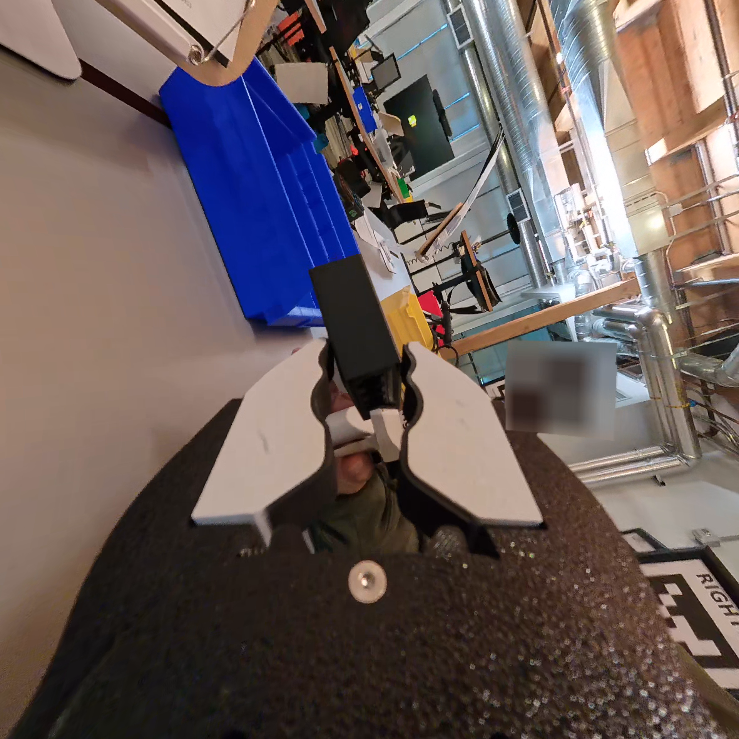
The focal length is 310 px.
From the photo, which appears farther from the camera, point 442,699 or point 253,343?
point 253,343

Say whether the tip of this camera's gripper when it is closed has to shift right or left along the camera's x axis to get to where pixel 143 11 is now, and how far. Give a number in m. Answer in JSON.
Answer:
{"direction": "left", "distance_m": 0.133}

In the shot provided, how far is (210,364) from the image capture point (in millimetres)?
276

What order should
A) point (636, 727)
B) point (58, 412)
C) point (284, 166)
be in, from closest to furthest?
1. point (636, 727)
2. point (58, 412)
3. point (284, 166)

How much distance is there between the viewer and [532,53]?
4.466 meters

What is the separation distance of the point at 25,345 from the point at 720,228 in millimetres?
4732

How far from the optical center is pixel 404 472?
72 millimetres

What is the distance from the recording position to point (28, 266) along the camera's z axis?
0.179 meters

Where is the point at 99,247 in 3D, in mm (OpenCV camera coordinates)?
(-192, -87, 221)

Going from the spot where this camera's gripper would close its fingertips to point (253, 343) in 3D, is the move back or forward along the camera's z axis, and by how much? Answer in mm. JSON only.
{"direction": "forward", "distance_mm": 198}

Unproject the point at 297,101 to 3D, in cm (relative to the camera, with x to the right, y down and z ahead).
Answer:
(-64.1, -239.1, 277.0)

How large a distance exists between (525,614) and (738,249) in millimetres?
4657

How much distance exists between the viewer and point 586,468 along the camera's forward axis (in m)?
3.645

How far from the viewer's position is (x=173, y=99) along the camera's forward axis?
1.072ft

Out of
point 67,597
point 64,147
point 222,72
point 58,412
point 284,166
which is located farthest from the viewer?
point 284,166

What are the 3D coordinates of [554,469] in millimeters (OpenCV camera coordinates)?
(43, 23, 72)

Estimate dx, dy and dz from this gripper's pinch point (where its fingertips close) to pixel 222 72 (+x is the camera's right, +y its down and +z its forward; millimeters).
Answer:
(-127, -246, 125)

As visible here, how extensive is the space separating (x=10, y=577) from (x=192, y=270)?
0.798 ft

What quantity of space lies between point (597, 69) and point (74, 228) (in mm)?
4108

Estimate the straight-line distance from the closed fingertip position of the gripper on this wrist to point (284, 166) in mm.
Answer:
495

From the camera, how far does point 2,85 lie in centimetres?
19.8

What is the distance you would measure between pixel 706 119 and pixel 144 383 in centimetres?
403.2

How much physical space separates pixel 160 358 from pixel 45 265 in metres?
0.081

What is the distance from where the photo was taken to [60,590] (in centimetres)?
14.7

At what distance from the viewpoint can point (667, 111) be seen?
3.026 m

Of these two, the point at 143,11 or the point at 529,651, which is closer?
the point at 529,651

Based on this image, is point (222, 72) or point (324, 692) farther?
point (222, 72)
